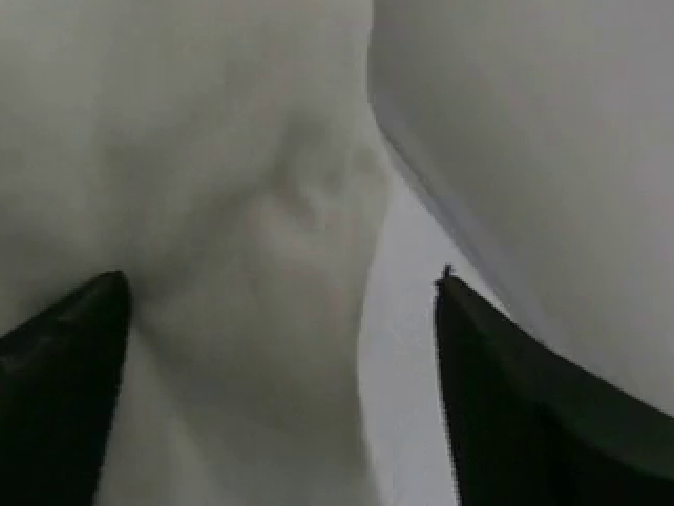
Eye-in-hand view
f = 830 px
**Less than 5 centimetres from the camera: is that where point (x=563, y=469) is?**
No.

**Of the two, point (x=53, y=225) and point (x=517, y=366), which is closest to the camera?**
point (x=517, y=366)

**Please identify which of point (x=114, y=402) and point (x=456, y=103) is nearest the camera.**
point (x=114, y=402)

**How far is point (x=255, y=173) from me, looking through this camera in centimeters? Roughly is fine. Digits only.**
14

